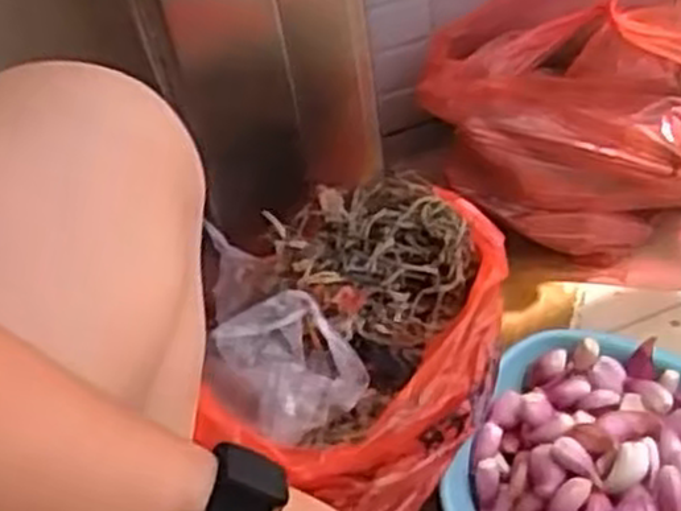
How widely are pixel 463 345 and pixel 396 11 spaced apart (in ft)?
1.301

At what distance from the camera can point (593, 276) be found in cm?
89.5

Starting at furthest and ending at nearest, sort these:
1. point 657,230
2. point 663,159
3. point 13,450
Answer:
1. point 657,230
2. point 663,159
3. point 13,450

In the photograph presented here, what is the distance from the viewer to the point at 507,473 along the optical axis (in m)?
0.677

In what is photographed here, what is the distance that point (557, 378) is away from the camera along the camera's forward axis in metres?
0.715

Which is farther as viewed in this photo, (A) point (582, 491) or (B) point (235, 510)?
(A) point (582, 491)

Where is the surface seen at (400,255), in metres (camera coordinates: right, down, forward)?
(0.044, 0.000, 0.707)

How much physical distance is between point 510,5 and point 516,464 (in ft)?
1.512

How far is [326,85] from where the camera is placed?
0.853 m

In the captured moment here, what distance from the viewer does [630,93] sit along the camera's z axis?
2.749 feet

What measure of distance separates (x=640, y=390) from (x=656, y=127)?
0.254 meters

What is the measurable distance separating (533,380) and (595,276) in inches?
8.11

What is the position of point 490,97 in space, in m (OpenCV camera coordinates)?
(0.133, -0.141, 0.863)

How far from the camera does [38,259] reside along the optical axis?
0.420m

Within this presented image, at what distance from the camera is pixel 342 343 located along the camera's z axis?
2.233 feet

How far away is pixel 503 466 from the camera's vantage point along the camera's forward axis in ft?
2.237

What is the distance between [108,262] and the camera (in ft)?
1.411

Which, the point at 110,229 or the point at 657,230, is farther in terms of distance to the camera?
the point at 657,230

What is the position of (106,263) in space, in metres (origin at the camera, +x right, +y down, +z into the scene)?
(-0.098, 0.004, 0.430)

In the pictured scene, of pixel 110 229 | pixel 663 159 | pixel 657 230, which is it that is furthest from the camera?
pixel 657 230

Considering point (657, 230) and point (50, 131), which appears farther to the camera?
point (657, 230)

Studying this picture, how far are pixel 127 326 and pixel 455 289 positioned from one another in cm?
34.0

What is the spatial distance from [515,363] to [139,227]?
37.6cm
